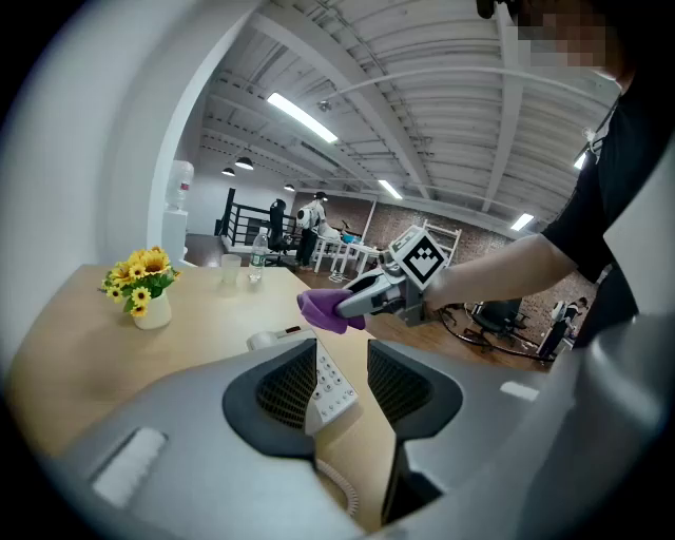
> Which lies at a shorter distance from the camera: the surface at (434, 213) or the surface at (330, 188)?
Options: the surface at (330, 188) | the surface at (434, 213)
the surface at (434, 213)
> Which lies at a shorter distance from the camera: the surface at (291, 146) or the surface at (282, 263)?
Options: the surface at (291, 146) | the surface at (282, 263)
the surface at (282, 263)
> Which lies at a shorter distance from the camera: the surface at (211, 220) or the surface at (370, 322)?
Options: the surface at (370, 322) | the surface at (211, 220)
the surface at (370, 322)
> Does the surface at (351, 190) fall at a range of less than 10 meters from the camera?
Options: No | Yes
Yes
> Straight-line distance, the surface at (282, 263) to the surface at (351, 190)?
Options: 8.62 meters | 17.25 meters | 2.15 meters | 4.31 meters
4.31 meters
